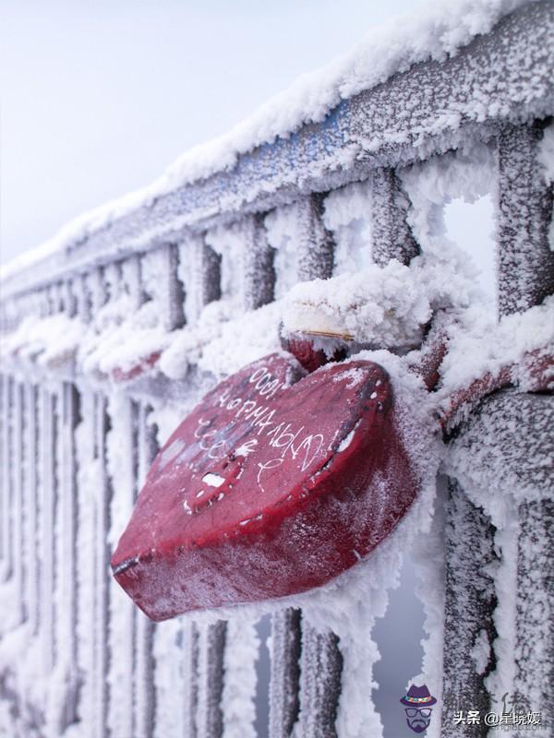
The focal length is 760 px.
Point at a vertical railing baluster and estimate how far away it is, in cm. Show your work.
Location: (68, 542)
Edge pixels: (68, 382), (68, 722)
Size in the image = 722 - 382 = 340 px
Actual size ~ 55.0 cm
Depth = focal length * actual size / size in the image = 760 * 55.0 / 340 = 122.9 cm
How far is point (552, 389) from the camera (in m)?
0.543
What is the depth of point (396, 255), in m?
0.631
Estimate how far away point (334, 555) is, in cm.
55.7
